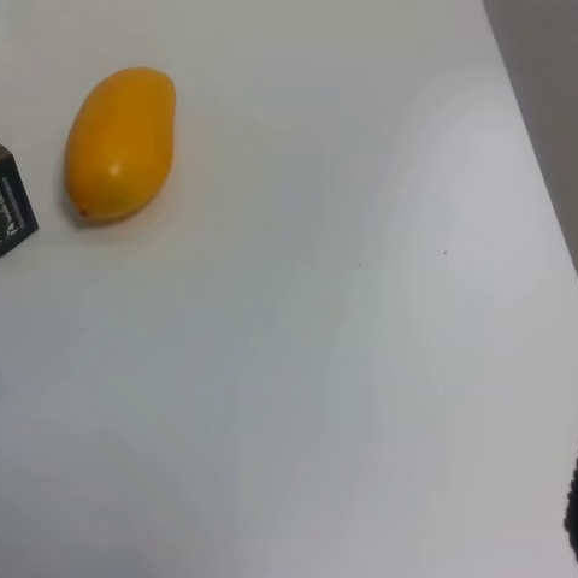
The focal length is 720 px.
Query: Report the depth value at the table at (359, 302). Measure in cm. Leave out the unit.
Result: 43.9
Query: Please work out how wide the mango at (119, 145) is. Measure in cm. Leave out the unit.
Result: 6.7
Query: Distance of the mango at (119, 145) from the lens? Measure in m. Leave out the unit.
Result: 0.439
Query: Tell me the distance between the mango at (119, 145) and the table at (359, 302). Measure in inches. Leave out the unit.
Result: 6.8
